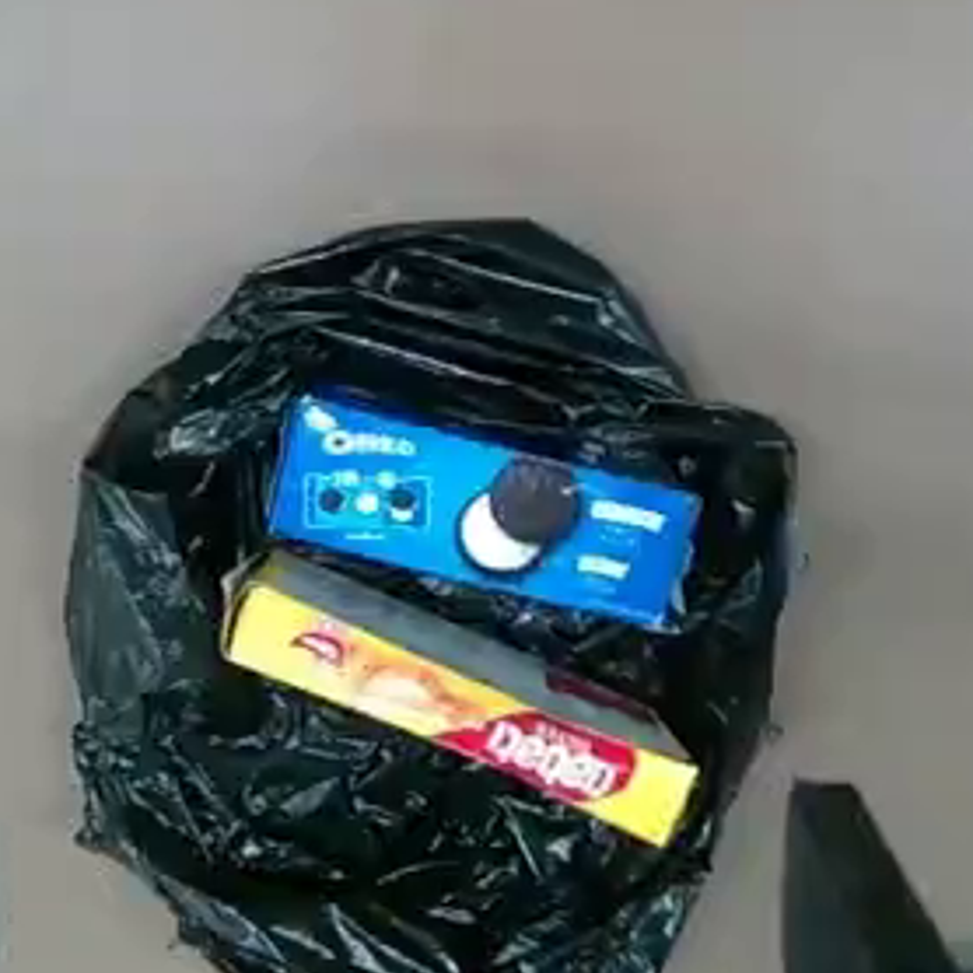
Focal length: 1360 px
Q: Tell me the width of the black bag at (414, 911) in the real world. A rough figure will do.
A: 13 inches
